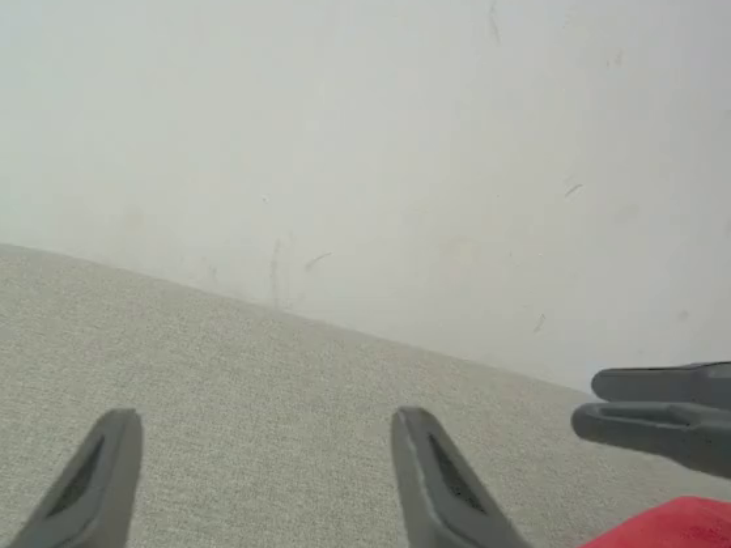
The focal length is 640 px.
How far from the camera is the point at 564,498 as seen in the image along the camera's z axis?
1.104 ft

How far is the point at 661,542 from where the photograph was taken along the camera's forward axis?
10.33 inches

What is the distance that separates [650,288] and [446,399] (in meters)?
0.324

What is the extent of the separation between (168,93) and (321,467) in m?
0.389

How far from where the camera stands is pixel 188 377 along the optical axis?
1.134 feet

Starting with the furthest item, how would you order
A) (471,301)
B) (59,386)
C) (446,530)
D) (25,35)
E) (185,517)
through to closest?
(471,301) → (25,35) → (59,386) → (185,517) → (446,530)

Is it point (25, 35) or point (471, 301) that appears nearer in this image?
point (25, 35)

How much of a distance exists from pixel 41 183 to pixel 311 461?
435 mm

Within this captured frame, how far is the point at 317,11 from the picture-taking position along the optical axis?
0.541 m

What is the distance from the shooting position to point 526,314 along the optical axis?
0.650m

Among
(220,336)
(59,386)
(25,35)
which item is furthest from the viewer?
(25,35)

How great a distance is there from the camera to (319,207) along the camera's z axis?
1.985 ft

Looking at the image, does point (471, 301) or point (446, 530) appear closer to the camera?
point (446, 530)

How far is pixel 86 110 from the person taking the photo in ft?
1.850

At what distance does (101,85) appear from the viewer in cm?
55.6

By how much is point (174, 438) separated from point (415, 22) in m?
0.400

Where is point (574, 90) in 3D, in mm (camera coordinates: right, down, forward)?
(170, -149, 571)

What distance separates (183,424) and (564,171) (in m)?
0.423

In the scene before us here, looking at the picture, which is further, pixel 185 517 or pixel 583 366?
pixel 583 366

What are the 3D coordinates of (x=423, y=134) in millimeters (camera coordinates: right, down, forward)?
(47, -119, 582)

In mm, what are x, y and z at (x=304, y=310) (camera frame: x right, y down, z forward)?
(-63, 38, 644)

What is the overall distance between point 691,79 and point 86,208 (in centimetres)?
53.7

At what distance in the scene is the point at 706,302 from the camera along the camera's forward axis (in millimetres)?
649
